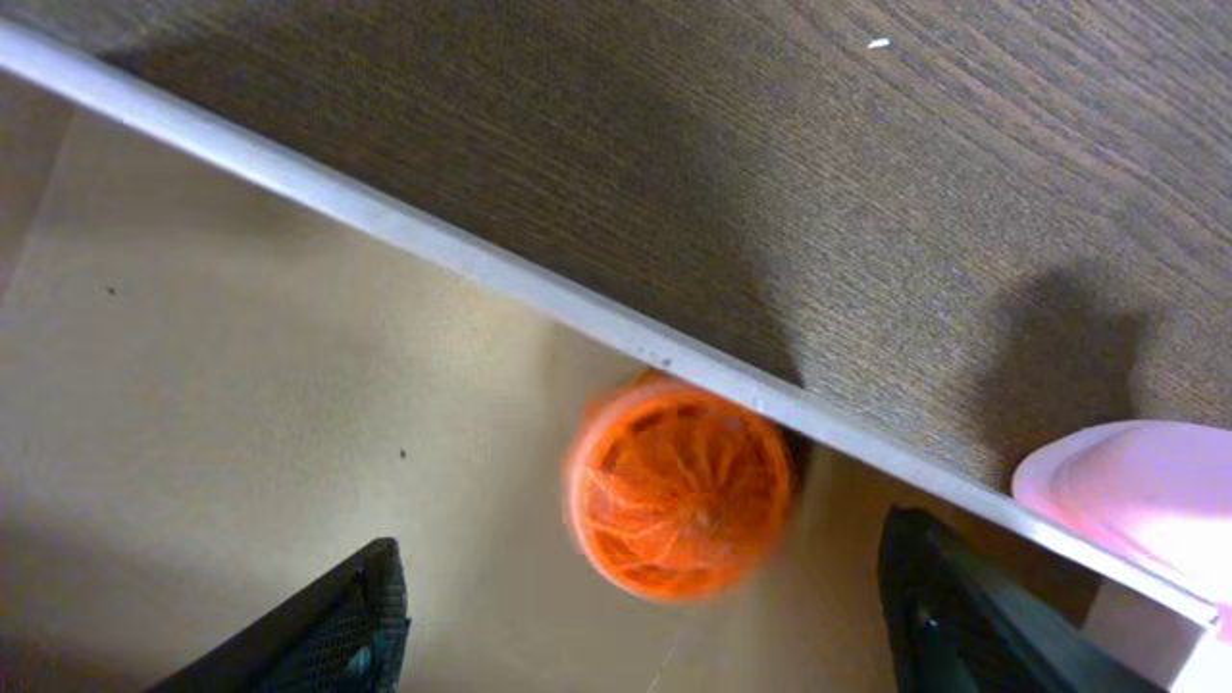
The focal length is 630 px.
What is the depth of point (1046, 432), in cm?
18.6
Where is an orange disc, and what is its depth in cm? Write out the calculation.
Pixel: (678, 472)
Endpoints: (576, 445), (773, 543)
Span in pixels = √((773 − 576)² + (543 − 445)²) = 220 px
Physical span ≈ 5.1 cm
Distance from the camera = focal length × physical span ÷ span in pixels = 630 × 5.1 ÷ 220 = 14.6 cm
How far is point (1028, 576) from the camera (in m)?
0.19
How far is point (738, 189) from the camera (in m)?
0.16
